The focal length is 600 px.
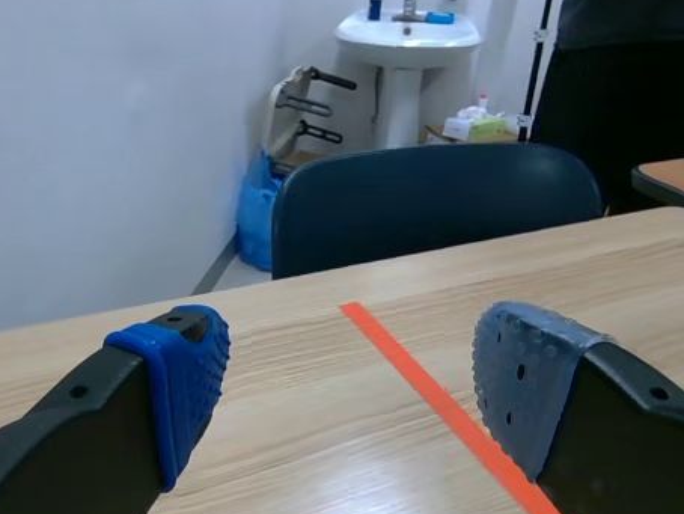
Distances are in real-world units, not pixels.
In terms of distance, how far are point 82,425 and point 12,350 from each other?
0.42 m

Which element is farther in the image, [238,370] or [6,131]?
[6,131]

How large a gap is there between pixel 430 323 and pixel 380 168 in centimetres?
22.3

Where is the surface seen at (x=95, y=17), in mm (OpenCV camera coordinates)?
(-462, -449, 1116)

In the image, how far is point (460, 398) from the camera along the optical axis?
0.42 meters

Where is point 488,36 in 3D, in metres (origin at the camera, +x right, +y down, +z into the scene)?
(0.561, -0.841, 2.383)

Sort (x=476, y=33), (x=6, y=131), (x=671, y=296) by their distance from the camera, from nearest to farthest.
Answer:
(x=671, y=296) < (x=6, y=131) < (x=476, y=33)

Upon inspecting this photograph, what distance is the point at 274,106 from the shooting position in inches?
85.06

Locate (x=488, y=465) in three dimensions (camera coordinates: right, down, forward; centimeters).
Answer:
(9.2, 13.1, 36.8)

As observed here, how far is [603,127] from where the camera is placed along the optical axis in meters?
1.29

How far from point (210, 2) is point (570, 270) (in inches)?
55.01

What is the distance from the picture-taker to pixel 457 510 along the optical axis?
13.21 inches

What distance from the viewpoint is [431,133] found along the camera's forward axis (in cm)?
242.1

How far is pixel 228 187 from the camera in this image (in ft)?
6.27

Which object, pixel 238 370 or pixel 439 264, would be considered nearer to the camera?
pixel 238 370

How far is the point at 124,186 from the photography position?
1.26m

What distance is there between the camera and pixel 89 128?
1.11 meters

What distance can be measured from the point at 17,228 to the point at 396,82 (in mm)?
1829

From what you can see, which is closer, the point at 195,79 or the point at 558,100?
the point at 558,100

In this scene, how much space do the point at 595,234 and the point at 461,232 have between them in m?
0.15

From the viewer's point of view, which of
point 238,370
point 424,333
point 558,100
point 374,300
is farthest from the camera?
point 558,100

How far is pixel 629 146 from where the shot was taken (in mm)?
1290

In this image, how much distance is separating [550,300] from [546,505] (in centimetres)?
24.7
